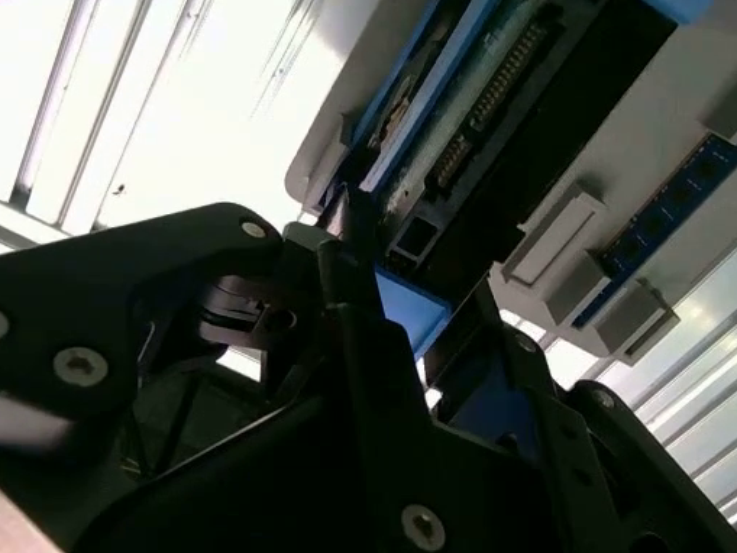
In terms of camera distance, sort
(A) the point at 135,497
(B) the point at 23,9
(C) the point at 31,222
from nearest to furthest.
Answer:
(A) the point at 135,497 < (B) the point at 23,9 < (C) the point at 31,222

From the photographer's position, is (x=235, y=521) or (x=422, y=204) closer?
(x=235, y=521)

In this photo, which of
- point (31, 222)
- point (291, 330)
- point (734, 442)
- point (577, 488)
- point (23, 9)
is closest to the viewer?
point (577, 488)

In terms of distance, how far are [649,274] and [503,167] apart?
21.5cm

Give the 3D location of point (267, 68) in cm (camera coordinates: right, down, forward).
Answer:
(-4.5, -9.1, 25.2)

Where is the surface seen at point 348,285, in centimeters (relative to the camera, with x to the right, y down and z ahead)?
(-0.4, 0.2, 10.6)

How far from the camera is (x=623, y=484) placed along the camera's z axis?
102 mm

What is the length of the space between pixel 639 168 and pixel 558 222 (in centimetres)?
4.4

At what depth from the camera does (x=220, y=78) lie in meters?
0.26

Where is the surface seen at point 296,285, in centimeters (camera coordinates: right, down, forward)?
(-1.4, 0.2, 10.8)

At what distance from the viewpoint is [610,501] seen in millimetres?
82

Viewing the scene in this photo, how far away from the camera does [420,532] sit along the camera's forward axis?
64 mm

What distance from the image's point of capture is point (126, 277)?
82mm

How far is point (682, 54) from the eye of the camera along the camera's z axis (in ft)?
0.79

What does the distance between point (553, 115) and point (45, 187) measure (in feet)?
0.85

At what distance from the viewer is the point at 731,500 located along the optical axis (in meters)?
0.40

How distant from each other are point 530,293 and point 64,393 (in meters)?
0.26

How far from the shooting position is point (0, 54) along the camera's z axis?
0.817 feet

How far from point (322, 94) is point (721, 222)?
0.669ft

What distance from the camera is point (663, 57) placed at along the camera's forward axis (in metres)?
0.24

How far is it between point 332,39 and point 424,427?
0.686 feet

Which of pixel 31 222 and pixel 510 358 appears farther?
pixel 31 222
